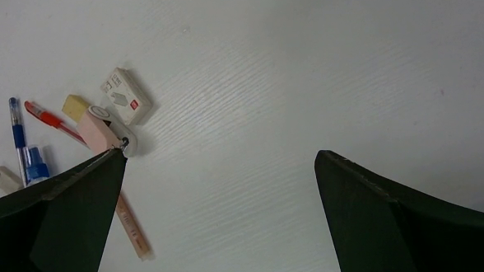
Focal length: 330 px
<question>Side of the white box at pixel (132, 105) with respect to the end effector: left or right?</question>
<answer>left</answer>
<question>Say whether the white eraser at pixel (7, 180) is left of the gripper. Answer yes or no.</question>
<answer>yes</answer>
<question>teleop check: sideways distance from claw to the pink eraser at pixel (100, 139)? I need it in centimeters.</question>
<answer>left by 11.2 centimeters</answer>
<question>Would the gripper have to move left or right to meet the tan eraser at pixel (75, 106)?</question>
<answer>left</answer>
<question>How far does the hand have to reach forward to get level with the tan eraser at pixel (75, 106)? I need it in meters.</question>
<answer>0.156 meters</answer>
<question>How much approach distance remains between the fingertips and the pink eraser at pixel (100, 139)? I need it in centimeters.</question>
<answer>10.0 centimeters</answer>
